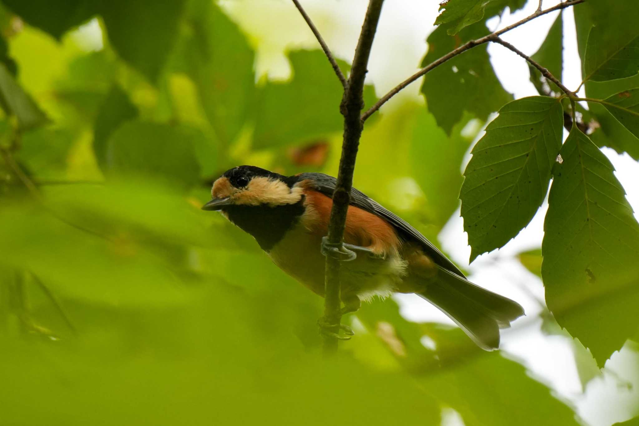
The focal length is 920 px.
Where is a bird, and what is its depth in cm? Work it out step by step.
Position in the image: (368, 242)
Edge pixels: (215, 181), (511, 321)
Size in pixels = sqrt((511 - 215)^2 + (321 - 181)^2) = 327 px
Actual size: about 12.4 cm
Depth = focal length * actual size / size in pixels = 920 * 12.4 / 327 = 34.9 cm
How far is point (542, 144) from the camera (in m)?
0.23
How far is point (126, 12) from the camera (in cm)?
22.9
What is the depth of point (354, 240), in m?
0.34
